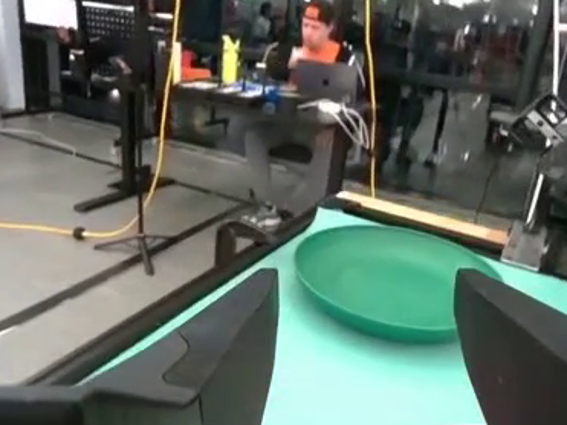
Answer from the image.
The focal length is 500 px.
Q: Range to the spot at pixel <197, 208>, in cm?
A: 289.5 centimeters.
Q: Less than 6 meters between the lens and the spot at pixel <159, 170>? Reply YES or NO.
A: YES.
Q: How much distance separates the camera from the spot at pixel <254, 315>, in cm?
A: 8.1 centimeters.
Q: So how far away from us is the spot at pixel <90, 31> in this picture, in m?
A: 2.288 meters.
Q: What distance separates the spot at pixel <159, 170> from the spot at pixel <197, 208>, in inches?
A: 27.6 inches.
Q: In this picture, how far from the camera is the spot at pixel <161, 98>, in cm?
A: 231.8 centimeters.
